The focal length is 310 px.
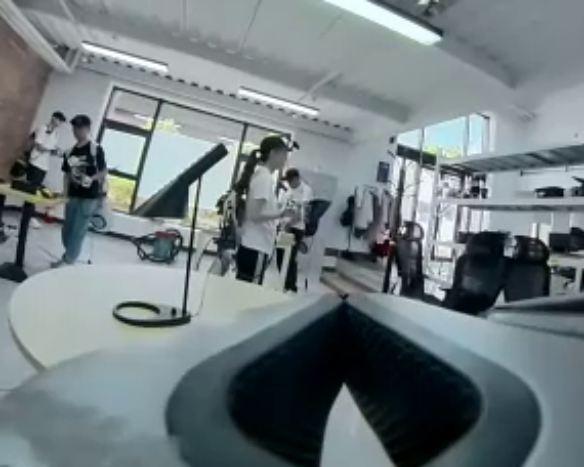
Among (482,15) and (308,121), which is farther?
(308,121)

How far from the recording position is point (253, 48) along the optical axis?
287.0 centimetres

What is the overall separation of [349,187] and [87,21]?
4497mm

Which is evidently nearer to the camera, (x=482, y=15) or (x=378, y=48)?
(x=482, y=15)

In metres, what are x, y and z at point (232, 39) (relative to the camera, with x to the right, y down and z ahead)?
(-0.674, -1.950, 2.755)

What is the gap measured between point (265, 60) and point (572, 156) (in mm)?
3153

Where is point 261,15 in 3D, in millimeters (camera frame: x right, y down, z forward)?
(-319, -1856, 2230)

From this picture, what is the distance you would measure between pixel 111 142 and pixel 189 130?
49.21 inches

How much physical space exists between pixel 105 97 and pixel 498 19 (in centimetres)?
509.3

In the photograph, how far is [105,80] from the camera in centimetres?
401.9

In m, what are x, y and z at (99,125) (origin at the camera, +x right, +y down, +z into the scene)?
(-2.961, -1.439, 4.164)

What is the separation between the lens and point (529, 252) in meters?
1.433

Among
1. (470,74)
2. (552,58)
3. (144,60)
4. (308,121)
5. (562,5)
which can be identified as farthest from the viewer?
(308,121)

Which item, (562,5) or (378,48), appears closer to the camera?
(562,5)

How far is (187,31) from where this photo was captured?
274.3 cm

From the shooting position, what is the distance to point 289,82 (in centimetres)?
331.1

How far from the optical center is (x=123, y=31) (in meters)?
2.687

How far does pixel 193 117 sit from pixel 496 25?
14.257 ft

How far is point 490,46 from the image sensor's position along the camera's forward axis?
1895mm

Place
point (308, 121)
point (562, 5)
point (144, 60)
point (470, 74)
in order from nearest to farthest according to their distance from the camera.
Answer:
point (562, 5) < point (470, 74) < point (144, 60) < point (308, 121)

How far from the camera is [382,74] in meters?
2.893

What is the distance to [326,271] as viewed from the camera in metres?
5.220

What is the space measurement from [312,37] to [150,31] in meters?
1.845
